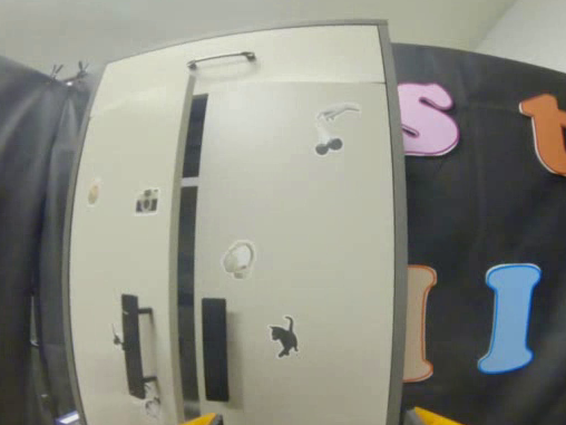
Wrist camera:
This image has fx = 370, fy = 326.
**Question:** depth from camera for point x=474, y=269
(A) 239.3 cm (B) 76.2 cm (C) 163.4 cm (D) 111.6 cm
**Answer:** (B)

**Question:** From where this photo was taken, how far away is point x=86, y=354?
(A) 75.1 cm (B) 46.2 cm (C) 121.9 cm
**Answer:** (B)

**Question:** Point x=261, y=417 and point x=203, y=424: which is further from the camera?
(A) point x=203, y=424 (B) point x=261, y=417
**Answer:** (B)

**Question:** Give me the depth of point x=416, y=305.
(A) 145.8 cm (B) 40.5 cm (C) 76.9 cm (D) 276.6 cm
**Answer:** (C)

**Question:** Compare point x=290, y=303 with point x=532, y=329: which one is closer to the camera?
(A) point x=290, y=303 (B) point x=532, y=329
**Answer:** (A)

